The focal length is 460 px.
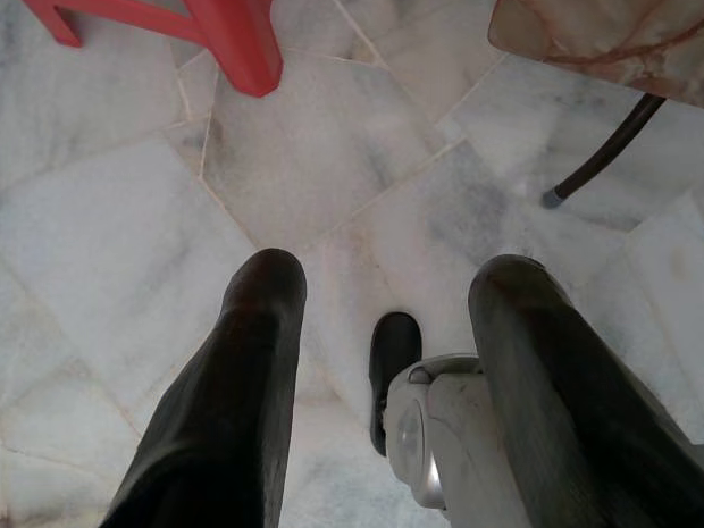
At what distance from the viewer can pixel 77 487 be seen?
25.84 inches

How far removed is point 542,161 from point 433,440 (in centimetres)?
55.4

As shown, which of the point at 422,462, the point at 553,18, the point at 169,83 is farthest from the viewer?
the point at 169,83

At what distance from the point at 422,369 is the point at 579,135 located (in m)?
0.514

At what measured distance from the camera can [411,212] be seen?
66.8 centimetres

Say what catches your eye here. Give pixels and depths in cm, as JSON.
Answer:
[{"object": "marble tile floor", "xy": [330, 140], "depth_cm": 67.5}]

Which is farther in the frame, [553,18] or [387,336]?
[387,336]

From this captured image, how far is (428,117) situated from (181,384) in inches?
26.18

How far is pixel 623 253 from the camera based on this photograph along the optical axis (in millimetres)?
668

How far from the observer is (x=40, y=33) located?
2.257 feet

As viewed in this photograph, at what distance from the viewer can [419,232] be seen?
666mm

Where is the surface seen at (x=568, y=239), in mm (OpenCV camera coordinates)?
(313, -36, 668)

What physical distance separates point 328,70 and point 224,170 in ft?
0.697

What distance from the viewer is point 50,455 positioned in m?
0.659

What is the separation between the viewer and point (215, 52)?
58.2 centimetres

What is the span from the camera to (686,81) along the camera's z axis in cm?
39.6

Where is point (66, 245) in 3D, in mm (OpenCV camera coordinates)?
(-414, -26, 672)

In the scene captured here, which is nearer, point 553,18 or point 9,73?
point 553,18
